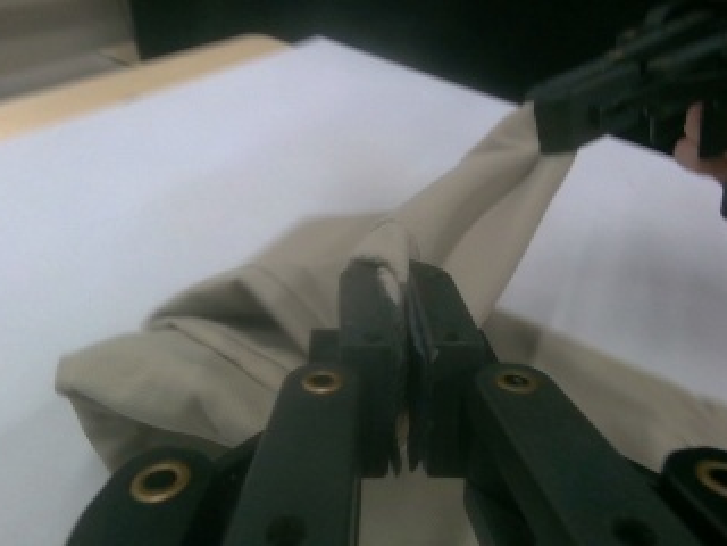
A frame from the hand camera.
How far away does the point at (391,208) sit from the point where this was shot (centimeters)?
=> 35.0
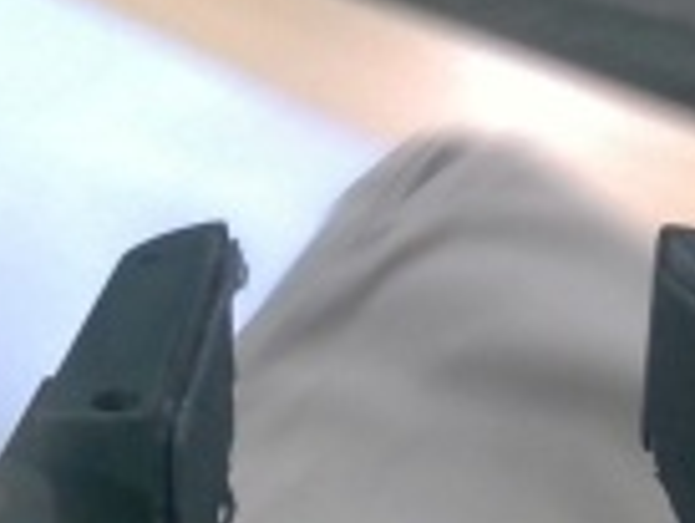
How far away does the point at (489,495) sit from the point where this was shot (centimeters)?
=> 30.3
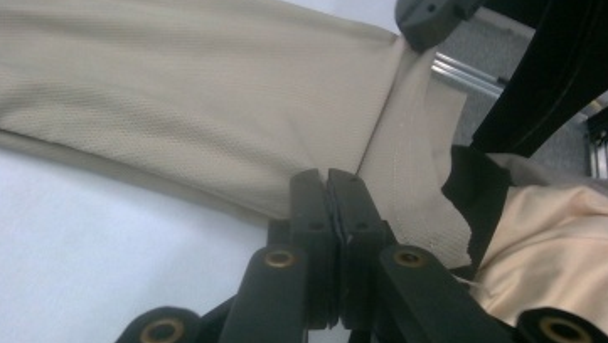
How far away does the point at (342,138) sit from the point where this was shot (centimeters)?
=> 13.4
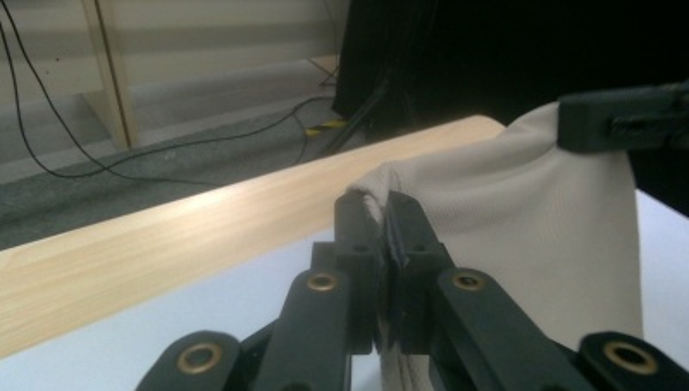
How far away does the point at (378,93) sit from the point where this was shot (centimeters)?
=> 144.5
